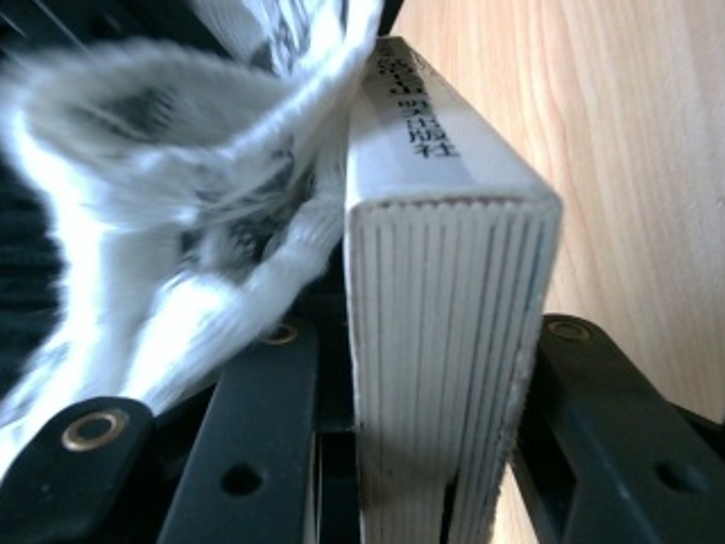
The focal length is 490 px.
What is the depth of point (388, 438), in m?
0.068
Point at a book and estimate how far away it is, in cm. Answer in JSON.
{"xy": [454, 209], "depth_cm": 5.2}
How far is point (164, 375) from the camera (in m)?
0.082
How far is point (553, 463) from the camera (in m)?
0.072
